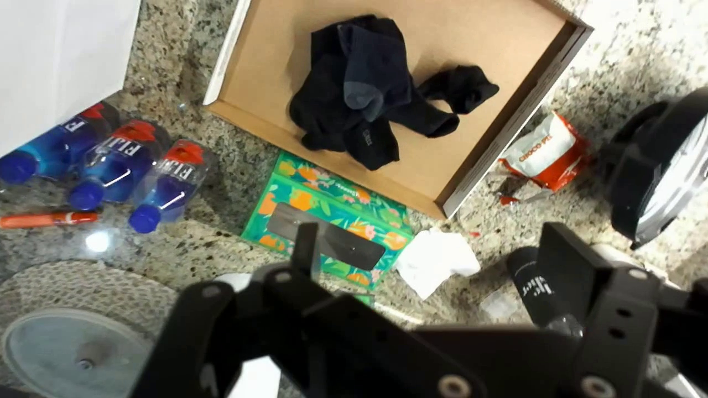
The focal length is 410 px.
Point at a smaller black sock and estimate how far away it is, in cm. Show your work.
Location: (464, 92)
Edge pixels: (445, 70), (473, 109)
Size in pixels = √((473 - 445)² + (109 - 70)²) = 48 px
Actual size ≈ 6.5 cm
Distance from the camera = focal length × actual size / size in pixels = 410 × 6.5 / 48 = 55.5 cm
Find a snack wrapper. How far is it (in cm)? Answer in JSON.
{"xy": [547, 151], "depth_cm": 59.8}
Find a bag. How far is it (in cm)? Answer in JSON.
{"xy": [61, 60], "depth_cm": 40.4}
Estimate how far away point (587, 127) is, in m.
0.611
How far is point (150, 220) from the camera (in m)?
0.476
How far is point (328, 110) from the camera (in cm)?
55.6
